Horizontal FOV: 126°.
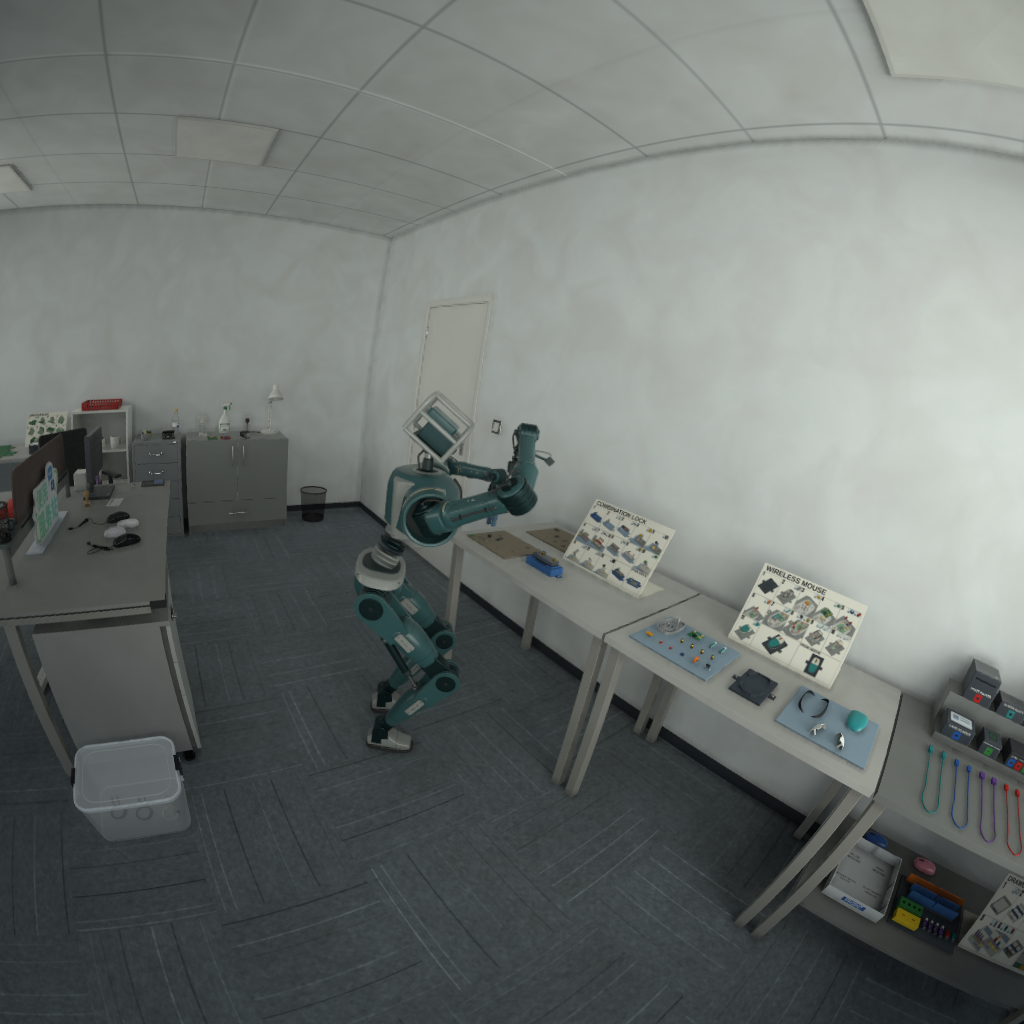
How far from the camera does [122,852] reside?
0.848 metres

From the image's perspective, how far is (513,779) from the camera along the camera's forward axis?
168.2 centimetres

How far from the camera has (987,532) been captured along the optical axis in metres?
0.947

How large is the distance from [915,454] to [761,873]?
1621 millimetres

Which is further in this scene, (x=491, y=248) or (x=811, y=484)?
(x=491, y=248)

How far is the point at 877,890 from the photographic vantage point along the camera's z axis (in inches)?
32.90

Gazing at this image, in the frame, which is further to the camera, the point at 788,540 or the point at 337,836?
the point at 788,540

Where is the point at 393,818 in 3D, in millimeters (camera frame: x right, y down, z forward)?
(-427, 1104, 1390)

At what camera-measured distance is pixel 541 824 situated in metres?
1.468

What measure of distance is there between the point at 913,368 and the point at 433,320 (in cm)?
319.5

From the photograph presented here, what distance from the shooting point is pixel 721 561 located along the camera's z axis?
178.3 cm

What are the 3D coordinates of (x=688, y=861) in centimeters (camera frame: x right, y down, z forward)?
(65.7, 130.0, 130.5)

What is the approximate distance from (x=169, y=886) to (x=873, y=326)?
2.988 m

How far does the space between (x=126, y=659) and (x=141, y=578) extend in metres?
0.285

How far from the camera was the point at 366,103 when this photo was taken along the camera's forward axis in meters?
1.523

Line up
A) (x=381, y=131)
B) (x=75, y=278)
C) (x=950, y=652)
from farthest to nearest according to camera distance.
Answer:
(x=75, y=278) → (x=381, y=131) → (x=950, y=652)

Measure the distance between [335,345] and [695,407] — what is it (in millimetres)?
3484

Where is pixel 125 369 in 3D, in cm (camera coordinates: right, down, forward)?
(-324.5, -119.6, 283.7)

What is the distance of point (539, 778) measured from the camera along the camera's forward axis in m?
1.704

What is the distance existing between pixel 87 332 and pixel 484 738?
423.3 cm

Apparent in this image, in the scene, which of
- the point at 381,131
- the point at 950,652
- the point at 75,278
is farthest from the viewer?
the point at 75,278

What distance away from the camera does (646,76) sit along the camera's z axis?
3.765 feet

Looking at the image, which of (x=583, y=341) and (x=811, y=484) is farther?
(x=583, y=341)
